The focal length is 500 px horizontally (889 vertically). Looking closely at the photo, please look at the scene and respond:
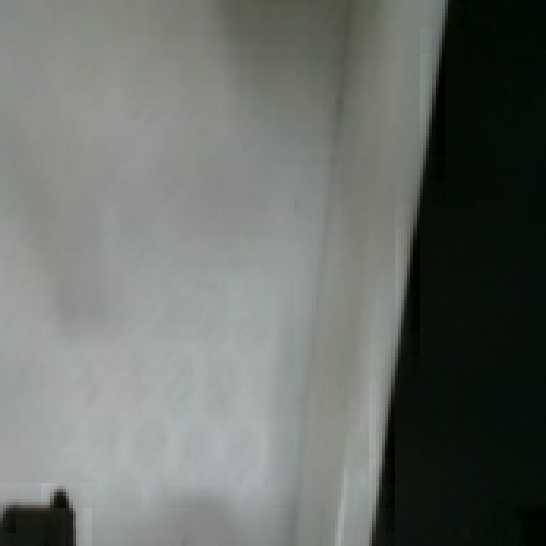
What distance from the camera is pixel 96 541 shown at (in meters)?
0.12

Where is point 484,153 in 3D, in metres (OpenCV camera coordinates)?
(0.046, -0.015, 0.112)

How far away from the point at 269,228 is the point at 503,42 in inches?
2.11

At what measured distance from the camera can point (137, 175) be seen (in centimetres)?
10.1

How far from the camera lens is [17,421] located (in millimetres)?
108

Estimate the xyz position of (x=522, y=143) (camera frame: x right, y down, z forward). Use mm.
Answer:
(55, -16, 113)

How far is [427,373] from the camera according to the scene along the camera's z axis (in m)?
0.12

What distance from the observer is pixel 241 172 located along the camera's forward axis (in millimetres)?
104

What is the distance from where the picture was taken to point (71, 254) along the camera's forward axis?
10.2 centimetres

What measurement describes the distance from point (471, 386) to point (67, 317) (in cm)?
9.5

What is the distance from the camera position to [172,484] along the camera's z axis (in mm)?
117

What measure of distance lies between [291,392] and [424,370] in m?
0.03

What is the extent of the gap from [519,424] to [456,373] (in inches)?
0.78

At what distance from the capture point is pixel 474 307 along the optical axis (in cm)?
12.0

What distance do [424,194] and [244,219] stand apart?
40 mm

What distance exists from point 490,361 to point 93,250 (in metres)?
0.09

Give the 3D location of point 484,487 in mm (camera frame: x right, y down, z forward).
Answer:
(54, 31, 131)

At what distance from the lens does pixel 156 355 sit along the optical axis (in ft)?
0.36
